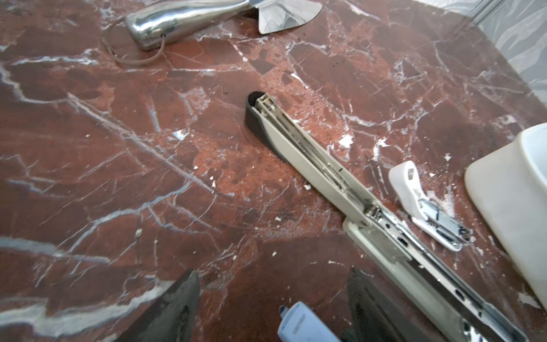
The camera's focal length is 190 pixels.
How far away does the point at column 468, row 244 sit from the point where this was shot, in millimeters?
209 millimeters.

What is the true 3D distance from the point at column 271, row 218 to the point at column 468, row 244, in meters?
0.223 meters.

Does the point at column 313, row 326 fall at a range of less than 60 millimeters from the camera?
No.

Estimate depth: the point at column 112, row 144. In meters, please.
0.151 meters.

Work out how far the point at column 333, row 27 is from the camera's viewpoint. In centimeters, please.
31.2 centimeters.

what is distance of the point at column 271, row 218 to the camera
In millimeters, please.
162 millimeters.

